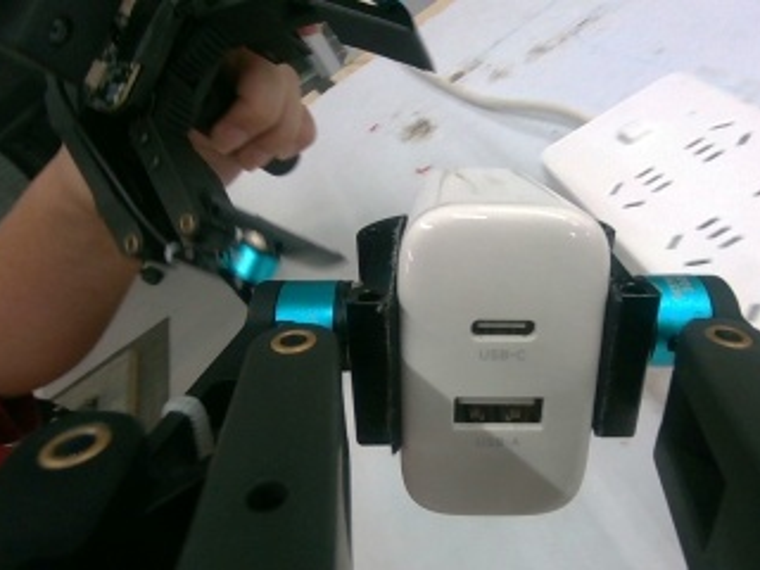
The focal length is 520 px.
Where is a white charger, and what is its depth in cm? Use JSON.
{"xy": [504, 262], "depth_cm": 8.5}
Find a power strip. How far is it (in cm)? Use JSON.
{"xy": [730, 198], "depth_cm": 20.3}
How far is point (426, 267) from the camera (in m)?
0.09
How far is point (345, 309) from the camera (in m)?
0.09
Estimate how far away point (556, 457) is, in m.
0.09
